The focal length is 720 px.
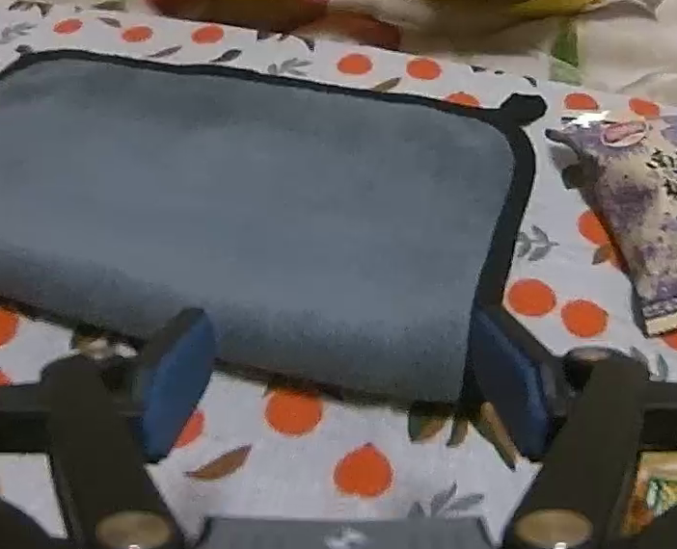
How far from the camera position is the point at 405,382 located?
25.4cm

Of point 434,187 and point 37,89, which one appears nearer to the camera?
point 434,187

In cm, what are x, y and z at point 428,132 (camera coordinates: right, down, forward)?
(4.7, -7.3, 36.2)

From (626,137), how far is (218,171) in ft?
0.65

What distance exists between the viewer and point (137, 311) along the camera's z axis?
0.896 feet

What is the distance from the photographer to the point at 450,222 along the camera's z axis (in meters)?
0.31

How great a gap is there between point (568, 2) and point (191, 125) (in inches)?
11.84

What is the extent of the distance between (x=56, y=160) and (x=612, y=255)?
27.4 centimetres

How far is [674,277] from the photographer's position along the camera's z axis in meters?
0.29

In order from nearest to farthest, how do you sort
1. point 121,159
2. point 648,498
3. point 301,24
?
point 648,498 → point 121,159 → point 301,24

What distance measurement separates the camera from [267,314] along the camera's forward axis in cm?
26.5

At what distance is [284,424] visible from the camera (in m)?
0.26

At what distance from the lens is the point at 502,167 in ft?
1.11

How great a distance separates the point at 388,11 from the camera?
505mm

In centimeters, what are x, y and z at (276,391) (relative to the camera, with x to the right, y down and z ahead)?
(-2.3, 4.5, 26.8)

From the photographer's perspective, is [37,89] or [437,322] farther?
[37,89]

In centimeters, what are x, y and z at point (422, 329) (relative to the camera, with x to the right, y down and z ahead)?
(3.0, 2.0, 25.5)

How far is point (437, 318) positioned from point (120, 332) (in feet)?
0.42

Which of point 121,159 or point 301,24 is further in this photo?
point 301,24

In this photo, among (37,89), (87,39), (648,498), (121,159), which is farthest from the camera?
(87,39)

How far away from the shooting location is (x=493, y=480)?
24.3 cm

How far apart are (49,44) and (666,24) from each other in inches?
18.53

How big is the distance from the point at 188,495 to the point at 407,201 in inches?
6.42
